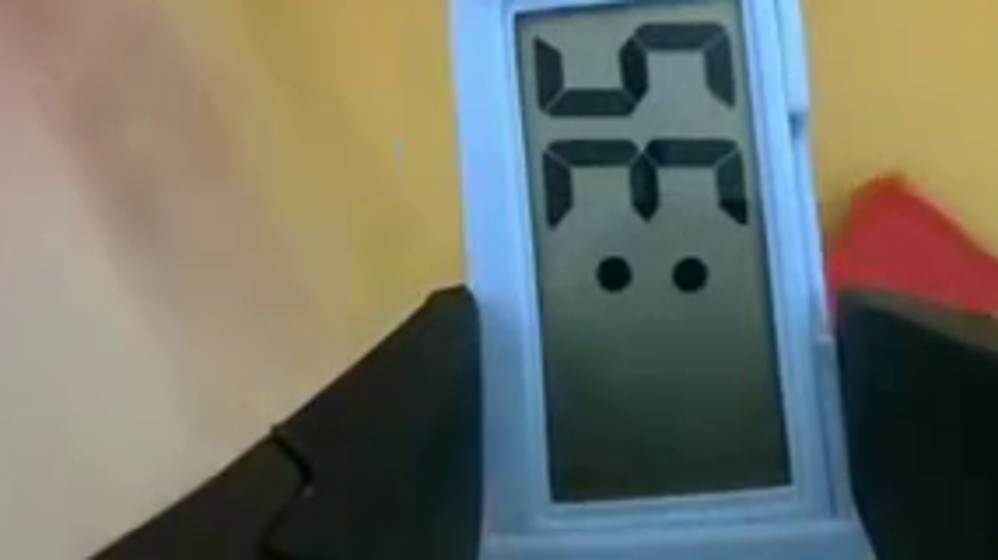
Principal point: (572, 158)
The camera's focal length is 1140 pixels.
Give three numbers, x, y, z, in cm: the position of the display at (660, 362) relative to the camera, with axes x right, y down, z forward. Answer: 0.9, 2.0, 10.6
The camera defines the axes x right, y down, z forward. What's the position of the small white clock relative to it in cm? Answer: 0.9, 3.0, 10.4
